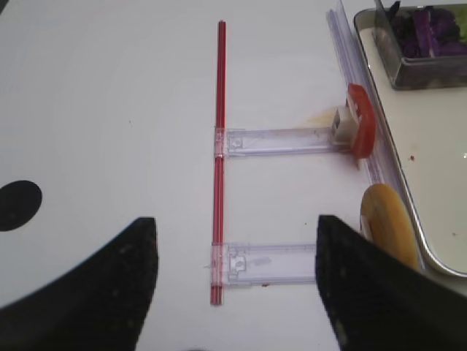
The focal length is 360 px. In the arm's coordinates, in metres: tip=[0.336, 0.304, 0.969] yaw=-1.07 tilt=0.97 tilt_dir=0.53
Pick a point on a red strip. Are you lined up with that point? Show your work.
Red strip: at (217, 222)
Where the gripper would land if lowered vertically: (243, 337)
Offset right in the image ≈ -0.024 m
Offset up in the image ≈ 0.104 m
Image right, in the arm's axes = (cos(yaw), sin(yaw)) = (cos(-1.07), sin(-1.07)) = (0.480, -0.877)
Image up, in the arm's axes = (-sin(yaw), cos(yaw)) = (0.877, 0.480)
Move = offset right × image right + offset up × image up = -0.024 × (0.480, -0.877) + 0.104 × (0.877, 0.480) = (0.080, 0.071) m
New position = tip + move = (0.336, 0.304) + (0.080, 0.071) = (0.416, 0.375) m
Distance to move = √(0.080² + 0.071²) = 0.107 m
Lined up (within 0.02 m)? 0.107 ≥ 0.02, so no
